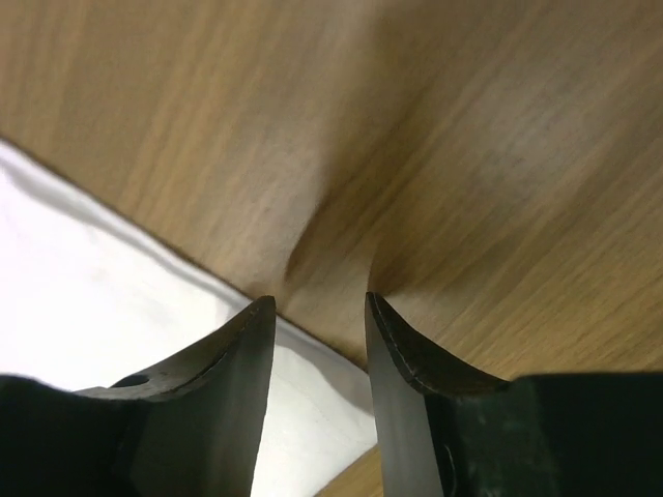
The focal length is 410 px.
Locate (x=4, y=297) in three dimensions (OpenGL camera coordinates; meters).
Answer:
(-0.156, -0.022, -0.191)

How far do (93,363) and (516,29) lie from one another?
0.735 feet

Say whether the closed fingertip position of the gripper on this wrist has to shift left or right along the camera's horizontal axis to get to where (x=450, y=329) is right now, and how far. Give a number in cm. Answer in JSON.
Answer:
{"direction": "right", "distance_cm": 5.0}

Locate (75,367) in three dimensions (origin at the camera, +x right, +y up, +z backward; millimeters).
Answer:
(-130, -58, -204)

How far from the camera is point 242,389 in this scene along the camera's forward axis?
3.71 inches

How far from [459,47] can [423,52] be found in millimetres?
10

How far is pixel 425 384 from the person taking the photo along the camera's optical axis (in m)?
0.07

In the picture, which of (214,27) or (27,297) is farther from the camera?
(27,297)

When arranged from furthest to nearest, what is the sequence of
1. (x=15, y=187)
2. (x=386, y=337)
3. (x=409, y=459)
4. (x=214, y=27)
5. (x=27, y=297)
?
1. (x=27, y=297)
2. (x=15, y=187)
3. (x=214, y=27)
4. (x=386, y=337)
5. (x=409, y=459)

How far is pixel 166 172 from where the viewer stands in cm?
14.9

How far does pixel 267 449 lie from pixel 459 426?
0.18 meters

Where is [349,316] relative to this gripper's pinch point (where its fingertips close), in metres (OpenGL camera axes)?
(0.012, -0.006, -0.013)

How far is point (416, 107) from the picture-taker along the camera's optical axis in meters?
0.12

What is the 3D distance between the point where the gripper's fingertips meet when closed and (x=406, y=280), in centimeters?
3.3

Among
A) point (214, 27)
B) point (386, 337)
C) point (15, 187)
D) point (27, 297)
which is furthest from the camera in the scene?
point (27, 297)

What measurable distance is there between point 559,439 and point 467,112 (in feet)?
0.36

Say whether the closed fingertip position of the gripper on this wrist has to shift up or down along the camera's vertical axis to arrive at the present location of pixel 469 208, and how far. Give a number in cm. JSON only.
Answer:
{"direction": "up", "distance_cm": 3.3}

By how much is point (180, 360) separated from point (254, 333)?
2.7 centimetres

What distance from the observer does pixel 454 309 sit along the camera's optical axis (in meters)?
0.15

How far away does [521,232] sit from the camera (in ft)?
0.45

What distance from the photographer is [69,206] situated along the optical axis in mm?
162

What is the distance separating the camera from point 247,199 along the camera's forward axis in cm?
14.8

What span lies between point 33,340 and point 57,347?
1.3 centimetres

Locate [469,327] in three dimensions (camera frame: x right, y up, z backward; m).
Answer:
(0.052, -0.029, -0.155)

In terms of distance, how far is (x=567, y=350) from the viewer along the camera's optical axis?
15.2 centimetres

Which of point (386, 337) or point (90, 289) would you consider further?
point (90, 289)

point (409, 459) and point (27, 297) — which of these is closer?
point (409, 459)
